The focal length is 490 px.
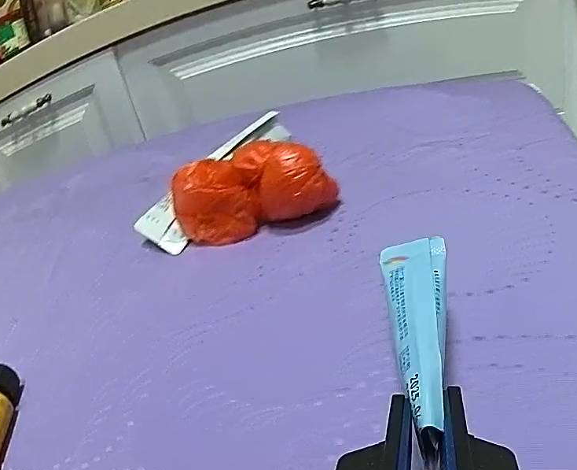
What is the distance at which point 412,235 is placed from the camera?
0.788 ft

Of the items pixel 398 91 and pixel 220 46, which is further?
pixel 220 46

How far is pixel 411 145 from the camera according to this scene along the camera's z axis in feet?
1.08

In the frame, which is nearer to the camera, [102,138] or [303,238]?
[303,238]

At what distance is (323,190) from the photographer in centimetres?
26.9

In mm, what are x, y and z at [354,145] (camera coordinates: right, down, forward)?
(47, -67, 356)

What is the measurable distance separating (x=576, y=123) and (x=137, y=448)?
3.145ft

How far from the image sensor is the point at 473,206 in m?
0.25

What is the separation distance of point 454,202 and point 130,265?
0.678 ft

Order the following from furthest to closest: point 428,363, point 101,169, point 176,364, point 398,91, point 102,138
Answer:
point 102,138 → point 101,169 → point 398,91 → point 176,364 → point 428,363

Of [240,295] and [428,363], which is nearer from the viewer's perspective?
[428,363]

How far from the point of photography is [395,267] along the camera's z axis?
0.16 metres

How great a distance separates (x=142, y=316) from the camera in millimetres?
256

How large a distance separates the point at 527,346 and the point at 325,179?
14.7 centimetres

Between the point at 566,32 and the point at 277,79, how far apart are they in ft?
1.74

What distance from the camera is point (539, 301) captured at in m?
0.18

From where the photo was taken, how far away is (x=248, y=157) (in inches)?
10.76

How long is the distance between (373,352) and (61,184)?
0.48 meters

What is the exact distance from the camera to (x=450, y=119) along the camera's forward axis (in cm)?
35.6

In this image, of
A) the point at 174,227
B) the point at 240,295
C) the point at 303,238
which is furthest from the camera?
the point at 174,227

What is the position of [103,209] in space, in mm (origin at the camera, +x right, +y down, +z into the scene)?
(-167, -25, 410)

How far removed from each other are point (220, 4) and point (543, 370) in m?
0.75

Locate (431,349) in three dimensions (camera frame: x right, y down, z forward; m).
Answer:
(0.038, 0.031, 0.125)
